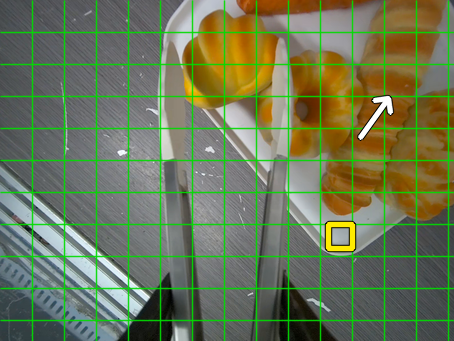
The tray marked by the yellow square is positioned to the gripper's right.
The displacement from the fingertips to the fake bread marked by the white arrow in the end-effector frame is 14.4 cm to the right, 6.7 cm up and 11.4 cm forward.
